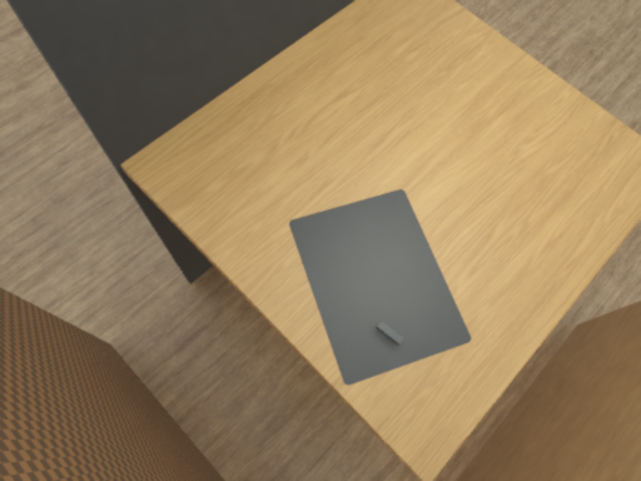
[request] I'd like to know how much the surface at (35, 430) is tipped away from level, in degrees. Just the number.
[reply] 90
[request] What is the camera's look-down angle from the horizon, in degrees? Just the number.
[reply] 67
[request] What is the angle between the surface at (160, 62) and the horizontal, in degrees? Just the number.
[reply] 90
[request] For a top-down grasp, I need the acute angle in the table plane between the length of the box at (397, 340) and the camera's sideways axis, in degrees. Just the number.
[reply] 38
